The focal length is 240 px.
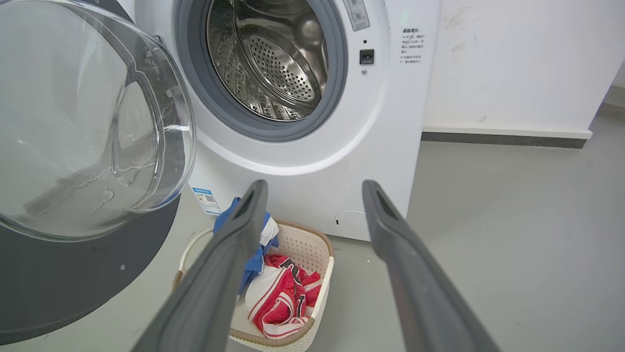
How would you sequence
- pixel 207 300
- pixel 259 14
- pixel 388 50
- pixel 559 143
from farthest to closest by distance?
pixel 559 143
pixel 259 14
pixel 388 50
pixel 207 300

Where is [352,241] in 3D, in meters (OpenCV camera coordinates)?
(0.122, 0.192, 0.682)

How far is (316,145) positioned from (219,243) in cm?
44.8

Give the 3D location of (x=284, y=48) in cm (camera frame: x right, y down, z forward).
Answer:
(-8.1, -40.2, 77.3)

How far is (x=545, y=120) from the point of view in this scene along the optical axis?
859mm

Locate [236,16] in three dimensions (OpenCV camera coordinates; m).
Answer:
(-0.227, -0.487, 0.741)

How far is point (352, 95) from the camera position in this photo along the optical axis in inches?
16.93

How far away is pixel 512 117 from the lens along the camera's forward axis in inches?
34.85

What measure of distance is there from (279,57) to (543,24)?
0.837 metres

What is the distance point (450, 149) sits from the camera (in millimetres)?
972

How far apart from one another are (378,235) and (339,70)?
37.7 cm

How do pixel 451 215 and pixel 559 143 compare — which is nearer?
pixel 451 215

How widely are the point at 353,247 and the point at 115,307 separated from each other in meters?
0.640

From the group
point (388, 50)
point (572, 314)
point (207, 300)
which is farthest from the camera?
point (572, 314)

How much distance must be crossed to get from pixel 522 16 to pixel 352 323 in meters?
1.009

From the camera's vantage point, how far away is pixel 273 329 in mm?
409

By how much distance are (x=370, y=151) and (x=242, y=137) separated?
295 mm

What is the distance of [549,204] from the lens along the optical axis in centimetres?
69.3

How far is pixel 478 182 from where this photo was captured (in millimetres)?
807

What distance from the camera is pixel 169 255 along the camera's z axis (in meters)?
0.719

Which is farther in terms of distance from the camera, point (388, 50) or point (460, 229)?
point (460, 229)

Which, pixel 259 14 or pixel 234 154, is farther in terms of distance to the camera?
pixel 259 14

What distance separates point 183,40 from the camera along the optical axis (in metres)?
0.465
